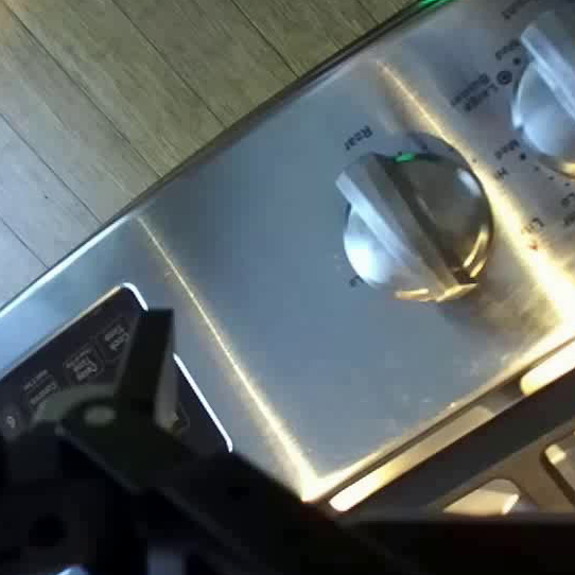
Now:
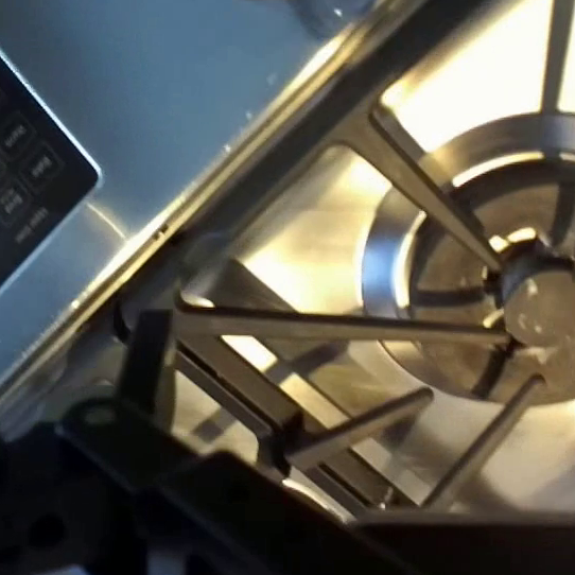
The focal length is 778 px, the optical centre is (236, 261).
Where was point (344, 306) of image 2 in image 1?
out of view
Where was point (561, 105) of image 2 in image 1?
out of view
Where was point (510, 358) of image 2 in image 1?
out of view
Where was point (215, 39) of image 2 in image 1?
[373, 337]
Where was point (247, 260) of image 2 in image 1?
hidden
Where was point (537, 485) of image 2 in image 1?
out of view
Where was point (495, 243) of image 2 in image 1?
out of view
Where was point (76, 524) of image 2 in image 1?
on the gripper
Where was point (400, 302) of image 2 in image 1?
out of view
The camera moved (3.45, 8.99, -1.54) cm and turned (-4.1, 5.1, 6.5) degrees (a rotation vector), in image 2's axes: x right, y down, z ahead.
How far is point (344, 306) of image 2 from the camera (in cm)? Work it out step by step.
Same point in image 1: out of view, so can't triangulate
Depth by eye ≈ 38.2 cm
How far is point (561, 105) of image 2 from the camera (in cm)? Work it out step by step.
Same point in image 1: out of view, so can't triangulate
Depth by eye ≈ 34.0 cm
